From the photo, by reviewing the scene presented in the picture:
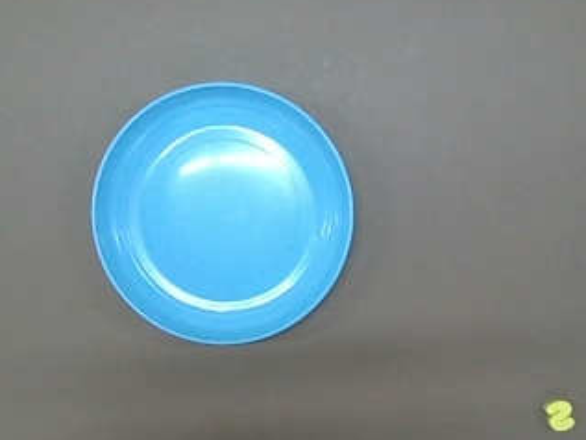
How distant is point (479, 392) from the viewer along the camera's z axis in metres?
0.570

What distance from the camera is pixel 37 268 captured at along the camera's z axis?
0.568m

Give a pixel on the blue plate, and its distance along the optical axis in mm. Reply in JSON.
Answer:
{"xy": [224, 213], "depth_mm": 560}

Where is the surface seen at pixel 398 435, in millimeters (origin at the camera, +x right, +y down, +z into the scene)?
(85, 174, 571)

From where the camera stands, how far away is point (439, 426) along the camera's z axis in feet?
1.872

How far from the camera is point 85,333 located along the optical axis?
57.0 centimetres

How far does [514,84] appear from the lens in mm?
564

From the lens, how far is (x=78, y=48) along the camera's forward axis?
22.18 inches

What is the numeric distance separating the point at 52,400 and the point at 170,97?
0.261m

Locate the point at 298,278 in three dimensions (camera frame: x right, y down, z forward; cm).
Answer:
(0.4, 4.6, 55.7)

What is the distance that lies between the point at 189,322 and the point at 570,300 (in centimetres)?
30.1

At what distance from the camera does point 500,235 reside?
567mm

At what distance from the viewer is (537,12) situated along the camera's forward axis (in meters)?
0.562

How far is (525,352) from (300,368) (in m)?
0.180

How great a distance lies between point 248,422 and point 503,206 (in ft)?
0.873
